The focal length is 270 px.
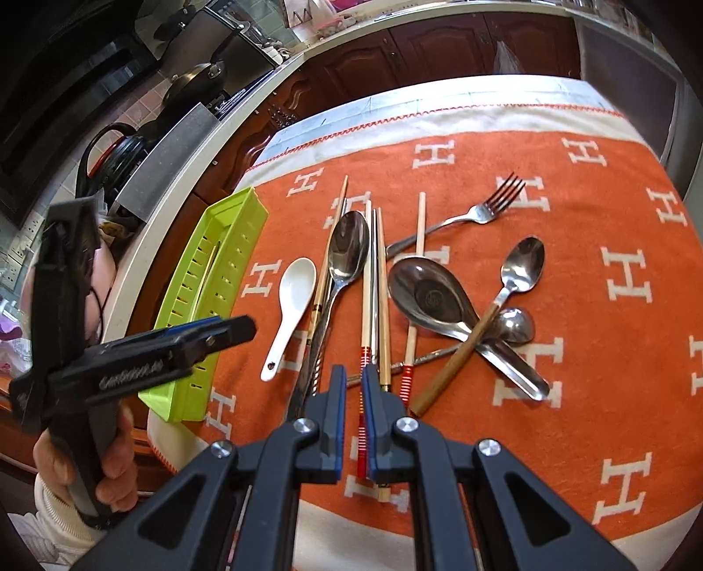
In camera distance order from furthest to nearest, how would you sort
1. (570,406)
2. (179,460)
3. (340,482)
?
(179,460) → (340,482) → (570,406)

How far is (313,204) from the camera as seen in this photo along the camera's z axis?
11.76 inches

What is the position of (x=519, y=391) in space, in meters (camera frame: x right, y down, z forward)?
(0.101, 0.054, 0.133)

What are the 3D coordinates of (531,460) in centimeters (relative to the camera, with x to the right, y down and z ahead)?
(10.5, 9.3, 11.1)

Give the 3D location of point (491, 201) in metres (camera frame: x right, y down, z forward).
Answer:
(0.116, -0.085, 0.193)

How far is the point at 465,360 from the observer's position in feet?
0.50

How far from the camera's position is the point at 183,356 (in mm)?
108

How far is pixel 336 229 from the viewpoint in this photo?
0.23 meters

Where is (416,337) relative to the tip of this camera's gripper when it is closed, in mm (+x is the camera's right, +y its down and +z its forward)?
(42, -13, 49)

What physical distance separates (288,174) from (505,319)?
35.5 centimetres

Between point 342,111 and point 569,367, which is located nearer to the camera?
point 569,367

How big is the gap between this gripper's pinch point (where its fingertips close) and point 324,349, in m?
0.08

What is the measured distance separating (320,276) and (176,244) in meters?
0.38

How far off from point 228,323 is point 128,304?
33.8cm

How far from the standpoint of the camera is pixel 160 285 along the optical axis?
40.3 centimetres

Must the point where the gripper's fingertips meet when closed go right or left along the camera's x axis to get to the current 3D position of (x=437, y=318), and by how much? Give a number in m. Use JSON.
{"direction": "right", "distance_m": 0.054}

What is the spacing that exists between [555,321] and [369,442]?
14.5 centimetres

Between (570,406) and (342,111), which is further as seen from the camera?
(342,111)

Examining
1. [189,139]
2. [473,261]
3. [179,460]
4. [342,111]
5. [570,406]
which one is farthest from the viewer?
[189,139]

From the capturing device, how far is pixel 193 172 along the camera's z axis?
1.407 ft

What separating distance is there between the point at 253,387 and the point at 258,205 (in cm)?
22.5

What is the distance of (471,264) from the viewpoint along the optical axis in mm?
183

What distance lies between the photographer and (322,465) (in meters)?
0.07

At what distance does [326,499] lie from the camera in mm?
154

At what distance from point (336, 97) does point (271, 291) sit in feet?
3.51

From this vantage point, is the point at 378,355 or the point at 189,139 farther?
the point at 189,139

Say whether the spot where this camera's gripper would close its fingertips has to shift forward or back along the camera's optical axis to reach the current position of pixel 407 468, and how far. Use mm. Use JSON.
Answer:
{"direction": "back", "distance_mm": 63}
